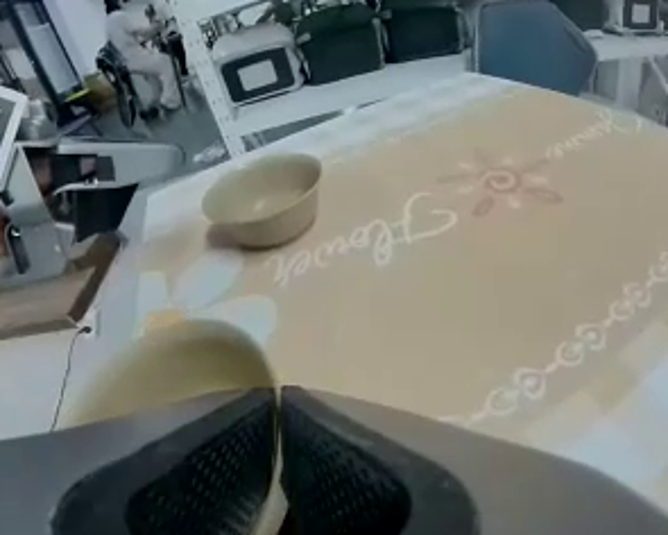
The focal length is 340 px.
Prompt: So how far away from us is the surface at x=521, y=438 in this picture (centimetres)? Roughly is fine. Digits only.
Response: 16

Prompt: 800 cm — is the surface at x=84, y=98 closer than that to the camera? (Y/N)
Response: Y

Prompt: Order the surface at x=23, y=28 and the surface at x=80, y=191 by distance to the camera: which is closest?
Response: surface at x=80, y=191

